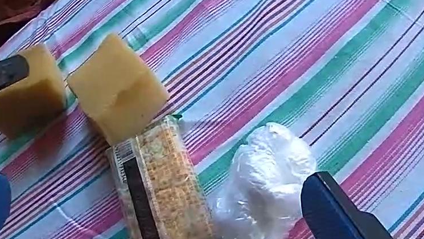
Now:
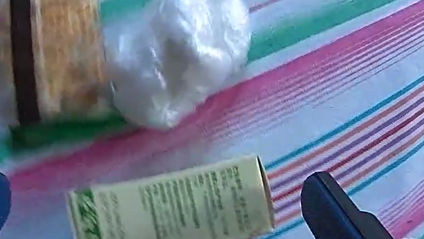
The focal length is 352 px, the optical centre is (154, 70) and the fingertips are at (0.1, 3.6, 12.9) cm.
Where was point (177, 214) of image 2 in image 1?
out of view
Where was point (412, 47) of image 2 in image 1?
out of view
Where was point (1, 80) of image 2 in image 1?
out of view
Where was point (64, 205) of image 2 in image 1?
out of view
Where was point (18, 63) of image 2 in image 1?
[145, 234]
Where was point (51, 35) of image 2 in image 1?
[166, 210]
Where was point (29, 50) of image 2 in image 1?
[152, 224]
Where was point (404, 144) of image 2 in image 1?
out of view
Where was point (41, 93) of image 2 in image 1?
out of view
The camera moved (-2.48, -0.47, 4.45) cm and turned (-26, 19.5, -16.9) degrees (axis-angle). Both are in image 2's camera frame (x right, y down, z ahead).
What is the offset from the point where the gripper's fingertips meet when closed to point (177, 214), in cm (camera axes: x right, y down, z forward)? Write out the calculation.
Match in image 1: out of view, so can't triangulate
Depth by eye: about 11.7 cm
Right of the camera: about 0.8 cm
Down from the camera: about 5.1 cm
Offset = (right, down, depth) - fingertips = (0.8, 5.1, 11.7) - (0.1, 3.6, 12.9) = (0.7, 1.5, -1.2) cm
Between the fingers? maybe
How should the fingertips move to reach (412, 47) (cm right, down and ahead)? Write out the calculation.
Match in image 1: out of view, so can't triangulate
Depth by eye: about 15.7 cm
Right of the camera: about 14.4 cm
Down from the camera: about -1.3 cm
Offset = (right, down, depth) - fingertips = (14.4, -1.3, 15.7) - (0.1, 3.6, 12.9) = (14.3, -4.9, 2.8) cm
Between the fingers? no
